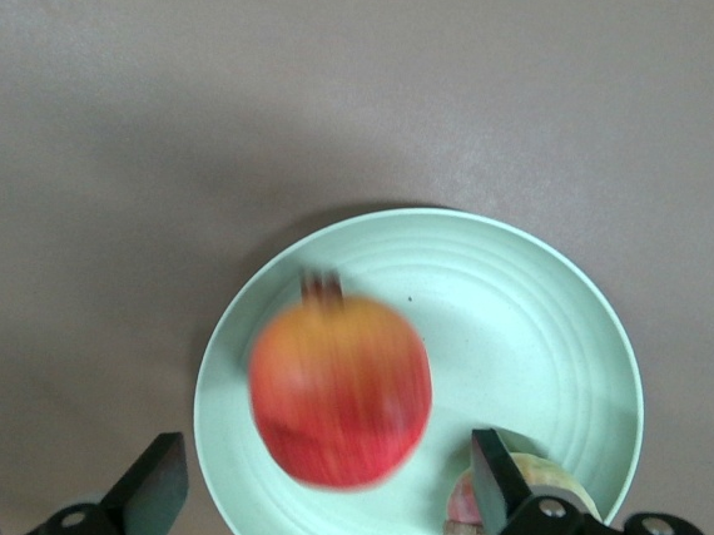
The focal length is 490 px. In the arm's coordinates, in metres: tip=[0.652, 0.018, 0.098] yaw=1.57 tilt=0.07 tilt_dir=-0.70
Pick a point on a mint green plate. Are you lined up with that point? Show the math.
Mint green plate: at (531, 356)
Spot straight below the gripper: (331, 429)
Offset right in the picture ≈ 0.095 m
Offset up in the picture ≈ -0.003 m
Picture right, in the arm's axes = (cos(yaw), sin(yaw)) = (cos(1.57), sin(1.57)) = (0.001, 1.000)
Picture up, in the arm's axes = (-sin(yaw), cos(yaw)) = (-1.000, 0.001)
Move = offset right × picture right + offset up × picture up = 0.095 × (0.001, 1.000) + (-0.003) × (-1.000, 0.001) = (0.003, 0.095) m
Goal = tip + move = (0.652, 0.018) + (0.003, 0.095) = (0.655, 0.113) m
Length of the move = √(0.003² + 0.095²) = 0.095 m
Lined up (within 0.02 m)? 0.095 ≥ 0.02, so no
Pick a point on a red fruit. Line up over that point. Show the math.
Red fruit: at (340, 375)
Spot straight below the gripper: (331, 429)
Offset right in the picture ≈ 0.003 m
Offset up in the picture ≈ 0.019 m
Picture right, in the arm's axes = (cos(yaw), sin(yaw)) = (cos(1.57), sin(1.57)) = (0.001, 1.000)
Picture up, in the arm's axes = (-sin(yaw), cos(yaw)) = (-1.000, 0.001)
Move = offset right × picture right + offset up × picture up = 0.003 × (0.001, 1.000) + 0.019 × (-1.000, 0.001) = (-0.019, 0.003) m
Goal = tip + move = (0.652, 0.018) + (-0.019, 0.003) = (0.633, 0.021) m
Length of the move = √((-0.019)² + 0.003²) = 0.019 m
Lined up to begin with (within 0.02 m)? 0.019 < 0.02, so yes
